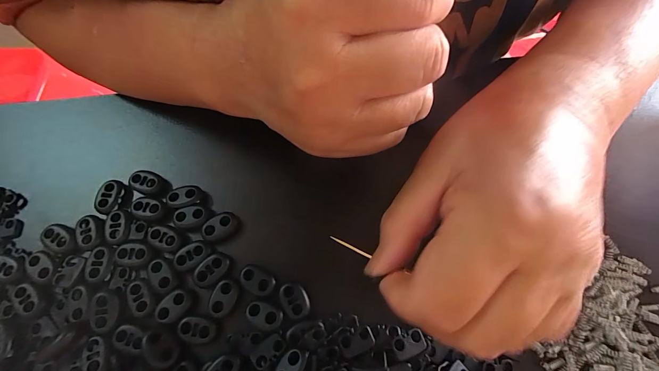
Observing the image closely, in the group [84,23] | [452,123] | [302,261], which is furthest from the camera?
[302,261]

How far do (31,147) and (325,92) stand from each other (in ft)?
2.022

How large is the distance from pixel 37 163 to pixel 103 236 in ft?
1.534

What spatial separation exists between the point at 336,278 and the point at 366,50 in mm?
207

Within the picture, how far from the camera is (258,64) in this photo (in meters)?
0.118

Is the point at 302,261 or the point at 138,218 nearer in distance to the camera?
the point at 138,218

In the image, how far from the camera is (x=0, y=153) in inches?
17.26

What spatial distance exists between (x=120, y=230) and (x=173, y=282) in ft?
0.154

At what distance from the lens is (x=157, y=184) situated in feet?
0.628

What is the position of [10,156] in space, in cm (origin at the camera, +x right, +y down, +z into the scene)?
(-47.7, -4.3, 45.4)

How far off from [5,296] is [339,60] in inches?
8.88

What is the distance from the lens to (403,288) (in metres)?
0.112

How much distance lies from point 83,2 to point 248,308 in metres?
0.211

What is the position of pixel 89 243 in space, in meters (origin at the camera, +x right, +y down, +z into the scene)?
(-0.141, 0.034, 0.178)

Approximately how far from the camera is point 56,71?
60.2 centimetres

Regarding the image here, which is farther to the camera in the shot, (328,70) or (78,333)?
(78,333)

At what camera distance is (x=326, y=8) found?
3.66 inches

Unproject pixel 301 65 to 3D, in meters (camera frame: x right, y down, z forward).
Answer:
(-0.009, -0.039, 0.100)

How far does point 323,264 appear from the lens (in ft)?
0.893

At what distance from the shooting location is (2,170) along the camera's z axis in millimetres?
438

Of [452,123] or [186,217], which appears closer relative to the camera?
[452,123]

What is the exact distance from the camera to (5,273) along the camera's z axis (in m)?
0.172

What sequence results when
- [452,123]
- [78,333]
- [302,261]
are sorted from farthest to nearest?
[302,261] → [78,333] → [452,123]
